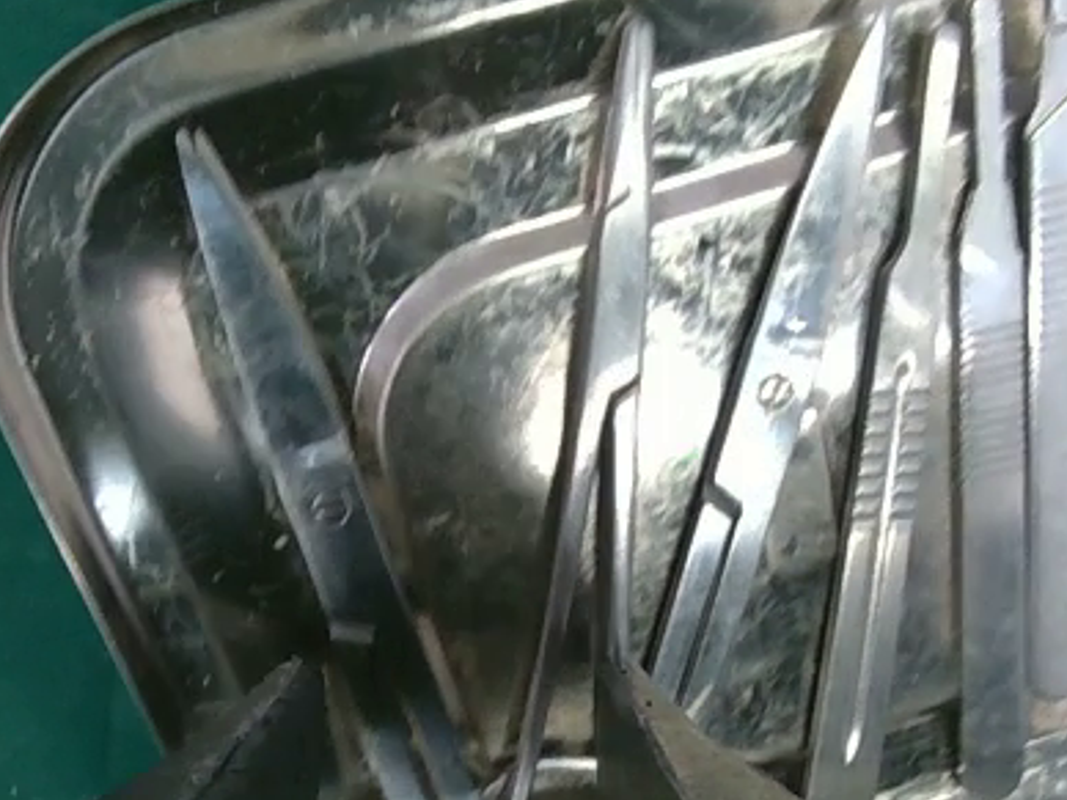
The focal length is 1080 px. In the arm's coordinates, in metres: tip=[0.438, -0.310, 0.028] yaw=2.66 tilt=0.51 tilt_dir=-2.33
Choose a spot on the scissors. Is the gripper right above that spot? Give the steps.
Scissors: at (342, 529)
Going straight down, the gripper lands at: (455, 657)
Gap right in the picture ≈ -0.016 m
Gap up in the picture ≈ 0.021 m
Picture right, in the arm's axes = (cos(yaw), sin(yaw)) = (cos(2.66), sin(2.66)) = (-0.886, 0.463)
Picture up, in the arm's axes = (-sin(yaw), cos(yaw)) = (-0.463, -0.886)
Move = gap right × picture right + gap up × picture up = -0.016 × (-0.886, 0.463) + 0.021 × (-0.463, -0.886) = (0.004, -0.026) m
Target = tip + move = (0.438, -0.310) + (0.004, -0.026) = (0.442, -0.336) m
Length of the move = √(0.004² + (-0.026)²) = 0.026 m
Lined up (within 0.02 m)? 0.026 ≥ 0.02, so no
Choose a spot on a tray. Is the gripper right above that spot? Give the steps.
Tray: at (6, 237)
Going straight down, the gripper lands at: (455, 657)
Gap right in the picture ≈ -0.053 m
Gap up in the picture ≈ 0.059 m
Picture right, in the arm's axes = (cos(yaw), sin(yaw)) = (cos(2.66), sin(2.66)) = (-0.886, 0.463)
Picture up, in the arm's axes = (-sin(yaw), cos(yaw)) = (-0.463, -0.886)
Move = gap right × picture right + gap up × picture up = -0.053 × (-0.886, 0.463) + 0.059 × (-0.463, -0.886) = (0.020, -0.077) m
Target = tip + move = (0.438, -0.310) + (0.020, -0.077) = (0.458, -0.387) m
Length of the move = √(0.020² + (-0.077)²) = 0.080 m
Lined up (within 0.02 m)? 0.080 ≥ 0.02, so no
